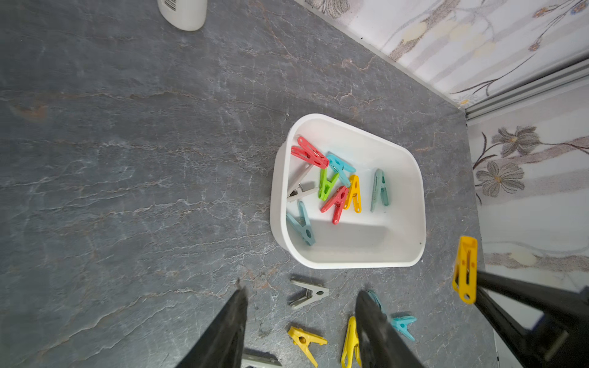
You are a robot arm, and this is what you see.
To line up with the white plastic storage box at (379,238), the gripper must shift right.
Between the teal clothespin at (303,229) and the yellow clothespin at (303,338), the end effector is closest to the teal clothespin.
To bring the tool in line with the grey clothespin at (317,292), nudge it right.
The forward distance from the fingertips along the approach axis to the grey clothespin at (317,292) is 12 cm.
